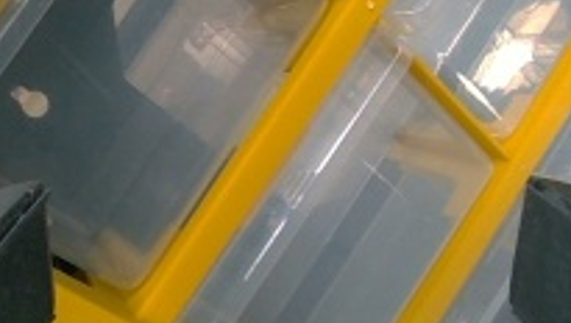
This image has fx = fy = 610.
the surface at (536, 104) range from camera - 25 centimetres.
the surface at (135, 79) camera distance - 17 centimetres.
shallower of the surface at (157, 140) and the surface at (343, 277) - The surface at (157, 140).
